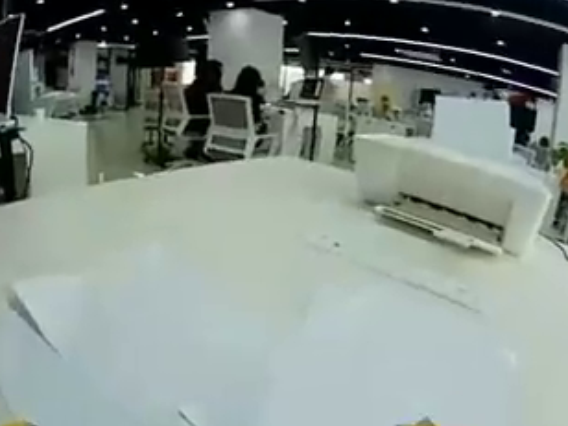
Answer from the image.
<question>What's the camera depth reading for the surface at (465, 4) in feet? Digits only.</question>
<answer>13.9</answer>
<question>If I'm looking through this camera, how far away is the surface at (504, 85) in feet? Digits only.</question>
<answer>17.1</answer>
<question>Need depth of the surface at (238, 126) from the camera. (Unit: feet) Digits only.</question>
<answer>10.5</answer>
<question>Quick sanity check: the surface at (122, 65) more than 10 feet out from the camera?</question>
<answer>yes</answer>
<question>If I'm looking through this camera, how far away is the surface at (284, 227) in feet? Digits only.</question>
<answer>2.1</answer>
